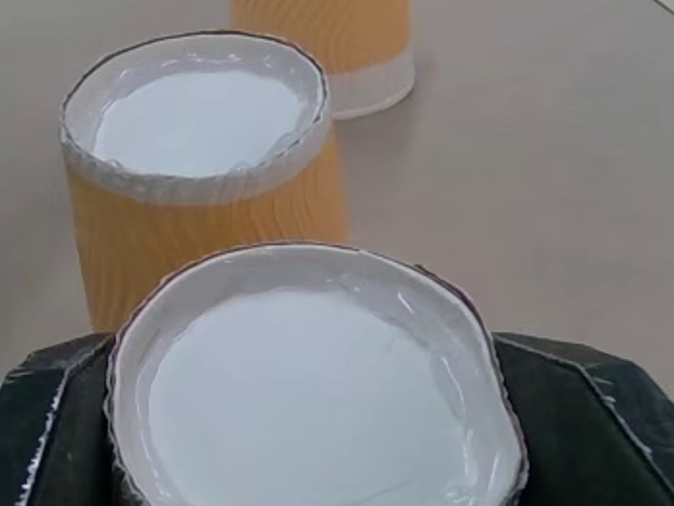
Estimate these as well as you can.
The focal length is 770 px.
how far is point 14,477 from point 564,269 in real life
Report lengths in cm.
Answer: 20.2 cm
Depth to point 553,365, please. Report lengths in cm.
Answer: 8.6 cm
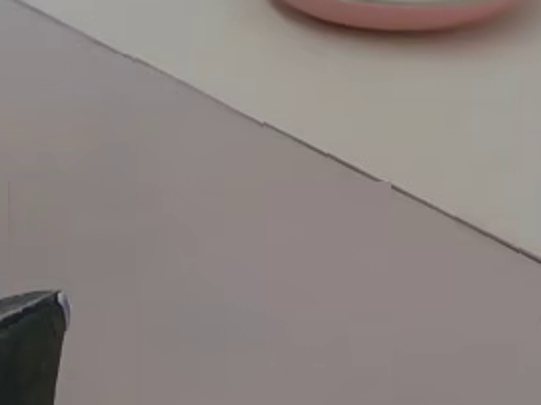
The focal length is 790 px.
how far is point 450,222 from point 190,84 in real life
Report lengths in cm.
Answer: 18.7 cm
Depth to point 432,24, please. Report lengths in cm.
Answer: 49.5 cm
